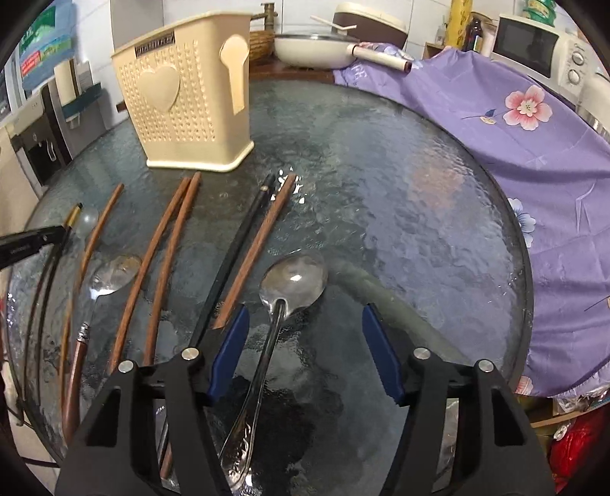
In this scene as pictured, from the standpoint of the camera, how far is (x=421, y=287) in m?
0.15

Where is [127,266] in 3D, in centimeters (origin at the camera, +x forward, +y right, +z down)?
(14.9, -14.3, 1.6)

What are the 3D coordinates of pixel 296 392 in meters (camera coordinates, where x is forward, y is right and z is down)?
(0.108, -0.004, 0.078)

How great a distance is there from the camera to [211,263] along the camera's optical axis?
156 millimetres

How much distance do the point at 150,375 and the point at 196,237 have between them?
12.4 cm

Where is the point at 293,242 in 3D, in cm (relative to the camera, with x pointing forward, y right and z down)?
(17.0, -0.8, -0.3)

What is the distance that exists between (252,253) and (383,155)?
20.0cm

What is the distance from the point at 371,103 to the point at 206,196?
381 millimetres

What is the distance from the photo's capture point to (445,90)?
0.49 metres

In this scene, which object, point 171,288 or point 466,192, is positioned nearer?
point 171,288

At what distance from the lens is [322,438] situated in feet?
0.30

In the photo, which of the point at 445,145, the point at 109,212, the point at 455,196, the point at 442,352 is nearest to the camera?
the point at 442,352

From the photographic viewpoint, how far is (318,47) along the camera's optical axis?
500 mm

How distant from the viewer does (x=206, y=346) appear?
78 millimetres

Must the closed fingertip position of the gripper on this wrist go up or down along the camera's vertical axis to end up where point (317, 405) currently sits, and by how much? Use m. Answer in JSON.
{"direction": "down", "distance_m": 0.047}

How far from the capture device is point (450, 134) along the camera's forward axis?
1.087ft

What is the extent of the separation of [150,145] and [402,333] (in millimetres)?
294

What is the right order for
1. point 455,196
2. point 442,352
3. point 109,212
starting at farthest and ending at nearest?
point 455,196 → point 109,212 → point 442,352

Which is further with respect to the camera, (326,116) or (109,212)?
(326,116)

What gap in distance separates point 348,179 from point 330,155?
0.155ft

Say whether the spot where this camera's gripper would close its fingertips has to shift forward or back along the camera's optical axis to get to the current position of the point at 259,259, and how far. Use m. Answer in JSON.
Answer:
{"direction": "forward", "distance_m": 0.030}

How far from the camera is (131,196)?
20.1 centimetres

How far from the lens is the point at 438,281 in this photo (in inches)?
6.01

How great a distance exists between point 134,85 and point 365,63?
2.164 ft

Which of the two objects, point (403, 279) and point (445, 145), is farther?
point (445, 145)

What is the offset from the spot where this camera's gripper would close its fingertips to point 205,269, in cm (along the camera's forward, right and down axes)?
(2.3, -7.0, -2.1)

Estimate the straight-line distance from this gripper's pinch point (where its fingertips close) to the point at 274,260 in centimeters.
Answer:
4.6
